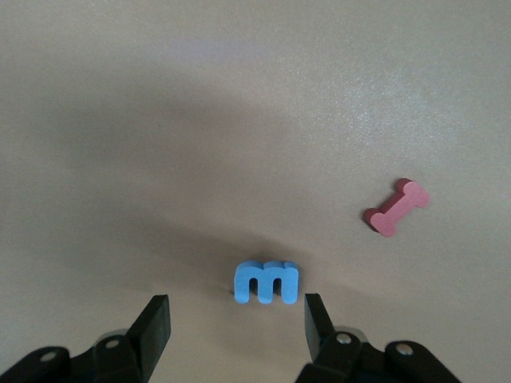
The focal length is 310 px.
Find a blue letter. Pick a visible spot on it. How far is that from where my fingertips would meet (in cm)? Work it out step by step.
Where the fingertips would meet: pixel (236, 305), depth ~ 16.4 cm
Blue letter: pixel (274, 270), depth ~ 17.5 cm
Forward = object depth - fingertip depth = 17.5 - 16.4 = 1.1 cm
Right of the fingertips ~ 2.0 cm
Down from the fingertips ~ -1.5 cm
Distance = sqrt(forward**2 + right**2 + down**2) = sqrt(1.1**2 + 2.0**2 + (-1.5)**2) = 2.7 cm
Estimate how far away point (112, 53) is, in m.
0.152
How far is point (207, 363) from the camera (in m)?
0.201
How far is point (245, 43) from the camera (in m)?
0.151
